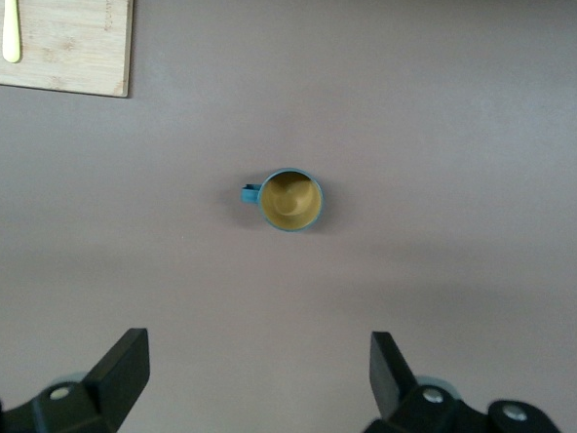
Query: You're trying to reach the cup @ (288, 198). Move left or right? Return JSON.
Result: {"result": "right"}
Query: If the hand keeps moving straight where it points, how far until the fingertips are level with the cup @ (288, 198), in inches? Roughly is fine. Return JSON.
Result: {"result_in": 16}
